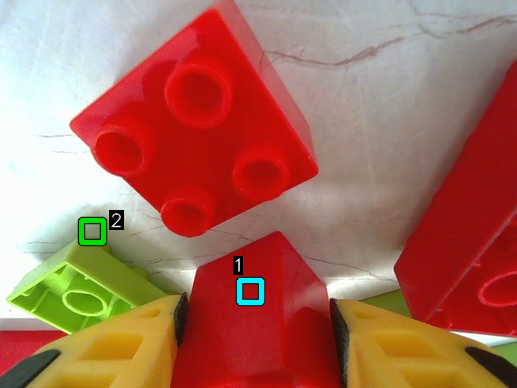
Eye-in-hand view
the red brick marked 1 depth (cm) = 8
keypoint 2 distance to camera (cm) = 9
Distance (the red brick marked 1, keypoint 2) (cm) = 5
